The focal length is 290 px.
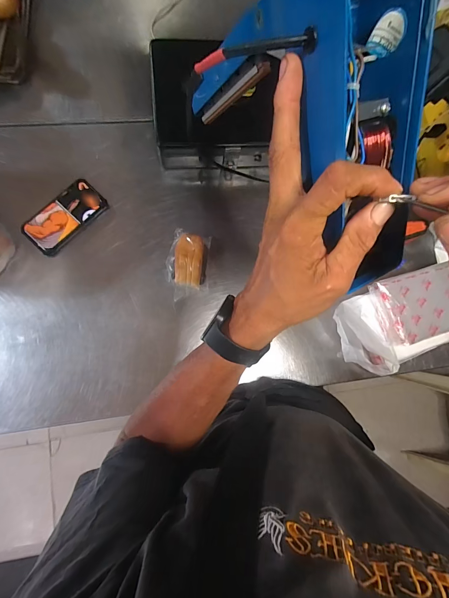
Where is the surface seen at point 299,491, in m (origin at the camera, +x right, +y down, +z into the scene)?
(0.060, 0.154, 0.233)

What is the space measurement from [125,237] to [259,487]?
0.527 m

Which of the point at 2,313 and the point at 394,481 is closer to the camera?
the point at 394,481

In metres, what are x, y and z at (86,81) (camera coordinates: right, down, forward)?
(-0.310, -0.487, 0.657)

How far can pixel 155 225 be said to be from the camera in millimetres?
645

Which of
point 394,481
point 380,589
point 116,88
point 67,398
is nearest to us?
point 380,589

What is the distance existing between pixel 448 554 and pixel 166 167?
68.1 cm

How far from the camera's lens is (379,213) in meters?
0.190

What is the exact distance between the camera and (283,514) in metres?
0.204

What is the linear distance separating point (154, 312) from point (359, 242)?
1.538 ft

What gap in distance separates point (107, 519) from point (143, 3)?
999mm

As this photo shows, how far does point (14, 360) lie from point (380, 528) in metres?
0.624

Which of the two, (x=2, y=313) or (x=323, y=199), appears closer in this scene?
(x=323, y=199)

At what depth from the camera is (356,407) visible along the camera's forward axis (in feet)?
4.626

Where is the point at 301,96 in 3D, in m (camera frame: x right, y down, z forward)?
(0.049, -0.129, 0.186)

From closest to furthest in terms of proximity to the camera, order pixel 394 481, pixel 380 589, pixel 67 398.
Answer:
pixel 380 589 < pixel 394 481 < pixel 67 398

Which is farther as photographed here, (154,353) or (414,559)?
(154,353)

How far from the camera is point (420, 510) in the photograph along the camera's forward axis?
0.230 meters

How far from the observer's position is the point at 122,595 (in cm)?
15.6

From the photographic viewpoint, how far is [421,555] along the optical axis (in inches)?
7.41

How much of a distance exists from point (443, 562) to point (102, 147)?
2.533ft

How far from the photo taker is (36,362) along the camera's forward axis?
564 mm

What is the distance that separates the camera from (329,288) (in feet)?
0.657
